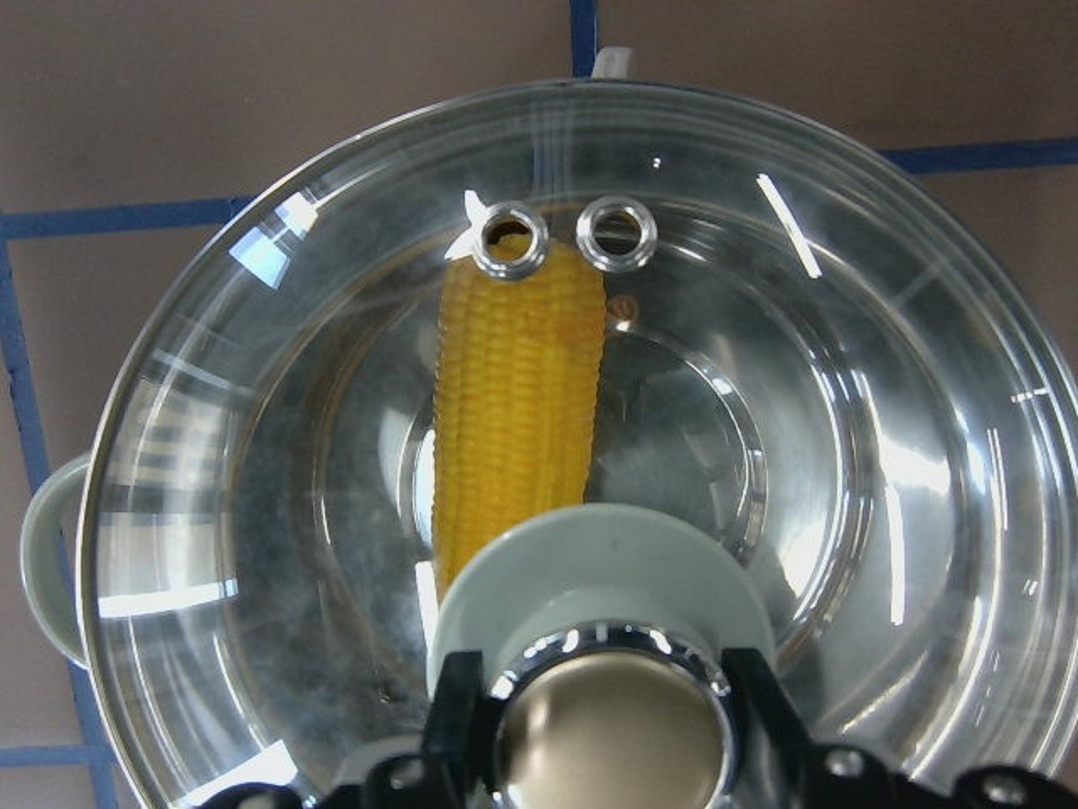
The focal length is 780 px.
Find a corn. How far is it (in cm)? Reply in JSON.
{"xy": [514, 407], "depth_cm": 22.6}
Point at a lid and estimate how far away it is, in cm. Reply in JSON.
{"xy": [843, 423], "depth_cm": 26.3}
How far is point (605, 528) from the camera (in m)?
0.152
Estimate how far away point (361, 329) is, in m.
0.213
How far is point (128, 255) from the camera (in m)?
0.309
